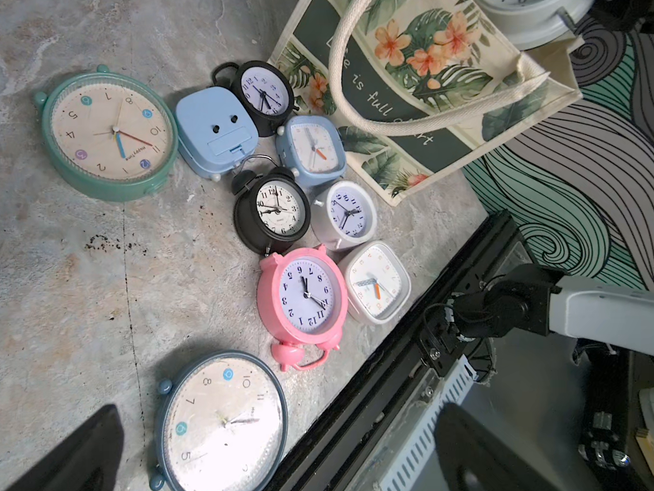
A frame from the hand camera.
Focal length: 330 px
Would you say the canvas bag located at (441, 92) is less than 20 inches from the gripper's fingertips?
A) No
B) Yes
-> B)
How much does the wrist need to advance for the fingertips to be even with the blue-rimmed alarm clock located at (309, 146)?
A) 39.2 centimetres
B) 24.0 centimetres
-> A)
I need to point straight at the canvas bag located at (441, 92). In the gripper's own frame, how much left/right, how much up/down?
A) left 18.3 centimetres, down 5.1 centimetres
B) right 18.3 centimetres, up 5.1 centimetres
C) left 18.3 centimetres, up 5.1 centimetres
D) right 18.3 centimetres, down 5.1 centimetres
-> B)
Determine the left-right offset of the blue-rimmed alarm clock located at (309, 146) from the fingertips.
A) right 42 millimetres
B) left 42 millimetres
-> A)
